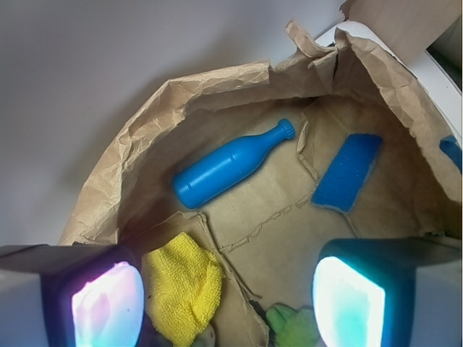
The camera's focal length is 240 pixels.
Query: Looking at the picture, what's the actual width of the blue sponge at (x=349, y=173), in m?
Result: About 0.028 m across.
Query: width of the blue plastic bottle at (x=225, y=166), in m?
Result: Looks like 0.032 m.
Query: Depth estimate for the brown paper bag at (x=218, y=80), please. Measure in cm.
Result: The depth is 13.1 cm.
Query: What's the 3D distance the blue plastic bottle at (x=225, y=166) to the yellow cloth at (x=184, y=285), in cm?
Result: That's roughly 9.7 cm.
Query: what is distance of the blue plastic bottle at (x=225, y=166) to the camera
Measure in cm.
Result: The camera is 19.4 cm from the blue plastic bottle at (x=225, y=166).
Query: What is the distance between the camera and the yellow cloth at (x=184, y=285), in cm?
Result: 17.9 cm, roughly.
